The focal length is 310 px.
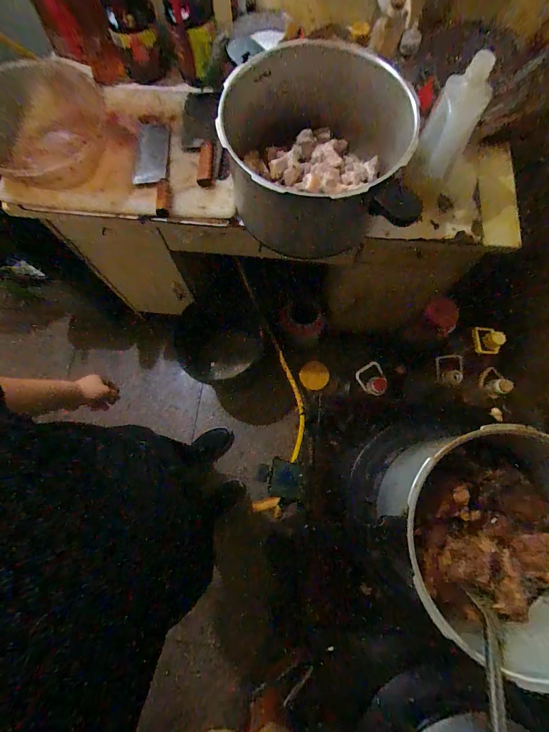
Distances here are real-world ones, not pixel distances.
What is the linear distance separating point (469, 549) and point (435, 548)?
54 mm

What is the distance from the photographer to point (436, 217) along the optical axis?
2.417 feet

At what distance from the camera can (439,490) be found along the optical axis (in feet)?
1.884

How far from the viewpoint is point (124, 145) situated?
0.740 meters

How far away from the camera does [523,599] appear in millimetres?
515

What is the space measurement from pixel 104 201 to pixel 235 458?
97.9 centimetres

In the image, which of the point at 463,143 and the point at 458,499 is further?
the point at 463,143

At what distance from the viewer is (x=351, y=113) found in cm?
66.1

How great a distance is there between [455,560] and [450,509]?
77 millimetres

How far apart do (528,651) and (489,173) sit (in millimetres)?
961

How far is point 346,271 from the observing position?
0.875 m

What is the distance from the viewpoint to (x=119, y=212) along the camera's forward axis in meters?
0.740

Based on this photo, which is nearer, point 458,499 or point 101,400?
point 458,499

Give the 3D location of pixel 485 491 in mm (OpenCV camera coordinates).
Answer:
(381, 227, 568)

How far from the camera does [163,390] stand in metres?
1.453

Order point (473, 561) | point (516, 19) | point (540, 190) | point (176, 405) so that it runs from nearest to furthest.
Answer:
point (473, 561), point (516, 19), point (540, 190), point (176, 405)

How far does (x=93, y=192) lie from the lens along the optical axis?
729mm

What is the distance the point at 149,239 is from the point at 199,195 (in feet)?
0.606

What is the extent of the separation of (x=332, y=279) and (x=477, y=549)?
0.698 m

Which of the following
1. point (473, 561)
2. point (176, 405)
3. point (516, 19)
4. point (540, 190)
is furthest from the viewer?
point (176, 405)

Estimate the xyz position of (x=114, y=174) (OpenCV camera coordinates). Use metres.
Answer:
(-0.389, -0.465, 0.765)

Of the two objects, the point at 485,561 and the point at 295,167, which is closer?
the point at 485,561

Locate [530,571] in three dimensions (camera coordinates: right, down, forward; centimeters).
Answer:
(43.7, 35.1, 53.8)
